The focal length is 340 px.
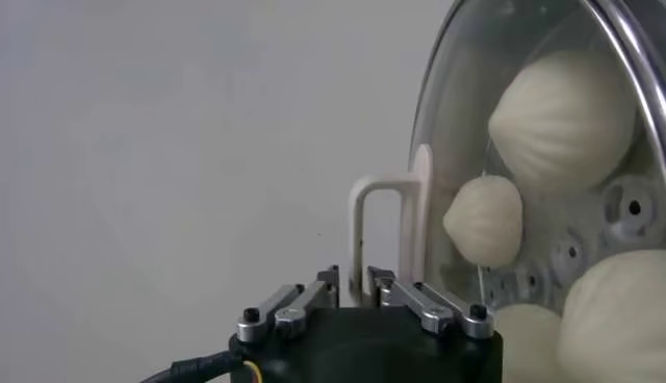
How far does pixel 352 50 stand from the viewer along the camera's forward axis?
1.604 feet

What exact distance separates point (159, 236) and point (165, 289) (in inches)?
3.46

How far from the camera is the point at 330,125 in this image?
1.658 ft

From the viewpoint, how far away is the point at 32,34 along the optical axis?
0.470 metres

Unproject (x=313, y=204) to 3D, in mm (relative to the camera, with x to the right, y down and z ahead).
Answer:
(-35, 15, 526)

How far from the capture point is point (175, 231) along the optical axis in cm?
52.6

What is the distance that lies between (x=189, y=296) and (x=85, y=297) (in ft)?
0.539

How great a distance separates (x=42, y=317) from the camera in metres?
0.542

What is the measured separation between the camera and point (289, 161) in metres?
0.512

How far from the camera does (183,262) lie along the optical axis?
1.759 ft

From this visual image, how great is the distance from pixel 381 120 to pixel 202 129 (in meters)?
0.263

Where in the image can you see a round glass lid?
[458,125]

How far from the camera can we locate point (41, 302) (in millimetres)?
537

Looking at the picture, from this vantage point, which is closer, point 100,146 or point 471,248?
point 471,248

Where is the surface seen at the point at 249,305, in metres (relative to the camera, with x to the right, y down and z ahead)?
(-0.142, 0.180, 0.554)

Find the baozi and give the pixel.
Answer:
[567,120]

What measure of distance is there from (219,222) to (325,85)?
0.260 meters

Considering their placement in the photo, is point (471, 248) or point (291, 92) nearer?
point (471, 248)
